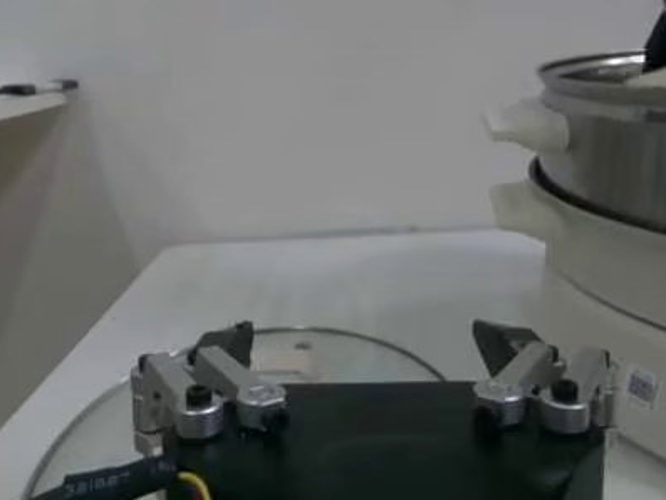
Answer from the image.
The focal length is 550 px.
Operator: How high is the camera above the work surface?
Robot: 25.9 cm
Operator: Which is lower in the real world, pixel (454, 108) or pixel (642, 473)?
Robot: Pixel (642, 473)
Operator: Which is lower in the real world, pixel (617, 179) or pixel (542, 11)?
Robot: Pixel (617, 179)
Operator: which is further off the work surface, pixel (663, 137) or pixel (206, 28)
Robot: Pixel (206, 28)
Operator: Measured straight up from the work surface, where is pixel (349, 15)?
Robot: 26.8 cm
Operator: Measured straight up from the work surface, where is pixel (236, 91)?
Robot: 19.2 cm
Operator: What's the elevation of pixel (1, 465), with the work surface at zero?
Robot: 0.0 cm
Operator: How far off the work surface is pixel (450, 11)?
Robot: 26.4 cm
